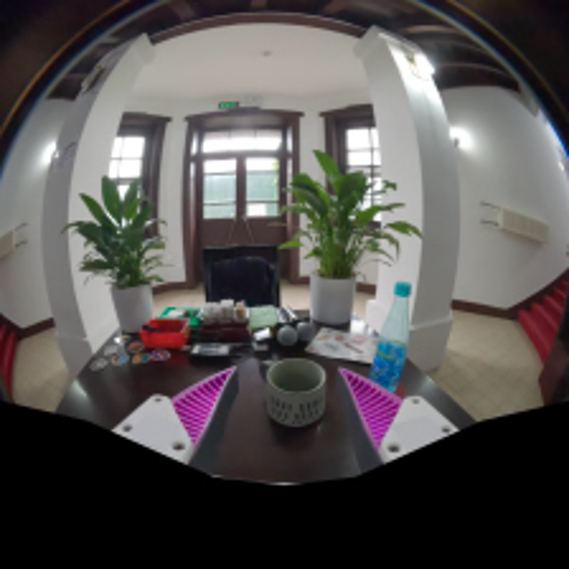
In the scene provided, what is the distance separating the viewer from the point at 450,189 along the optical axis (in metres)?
1.237

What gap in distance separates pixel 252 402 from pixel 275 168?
14.804ft

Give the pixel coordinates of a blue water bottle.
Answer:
[392, 336]

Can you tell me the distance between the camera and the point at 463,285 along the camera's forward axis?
2766 mm

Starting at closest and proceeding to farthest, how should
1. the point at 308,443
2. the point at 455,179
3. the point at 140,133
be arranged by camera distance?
the point at 308,443, the point at 455,179, the point at 140,133

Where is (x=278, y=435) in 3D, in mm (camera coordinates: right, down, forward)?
(-14, 283, 341)

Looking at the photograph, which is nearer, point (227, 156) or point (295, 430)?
point (295, 430)

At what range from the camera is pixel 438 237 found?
133.3cm

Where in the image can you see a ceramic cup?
[298,389]

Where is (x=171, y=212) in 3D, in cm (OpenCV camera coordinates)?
(-233.1, -144.9, 392.8)

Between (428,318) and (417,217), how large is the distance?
0.814 m

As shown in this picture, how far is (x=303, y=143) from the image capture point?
3672 mm

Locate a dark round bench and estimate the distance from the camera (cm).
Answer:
(255, 445), 31.5 cm

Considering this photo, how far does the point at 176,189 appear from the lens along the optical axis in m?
3.799

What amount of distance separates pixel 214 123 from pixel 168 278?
134.03 inches

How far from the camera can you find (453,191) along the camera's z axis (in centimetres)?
124.5

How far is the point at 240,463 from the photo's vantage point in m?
0.272

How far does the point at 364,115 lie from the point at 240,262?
12.856 feet

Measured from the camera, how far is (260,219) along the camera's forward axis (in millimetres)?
4415

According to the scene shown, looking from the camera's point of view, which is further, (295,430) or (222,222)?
(222,222)
